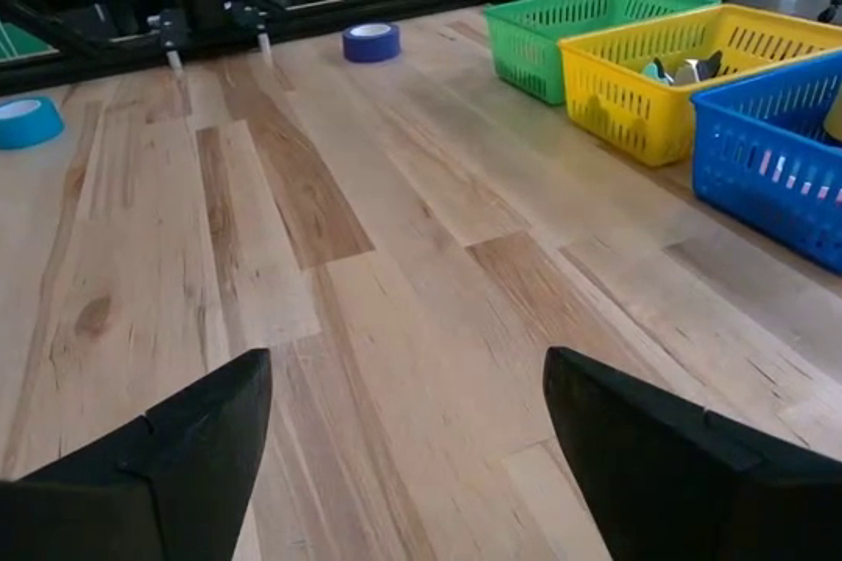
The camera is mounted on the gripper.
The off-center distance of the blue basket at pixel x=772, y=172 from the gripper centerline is 7.2 inches right.
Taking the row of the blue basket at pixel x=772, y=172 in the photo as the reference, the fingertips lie below it.
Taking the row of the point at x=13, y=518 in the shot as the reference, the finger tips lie above it.
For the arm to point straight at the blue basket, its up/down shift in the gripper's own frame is 0.8 inches up.
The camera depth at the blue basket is 9.4 inches.
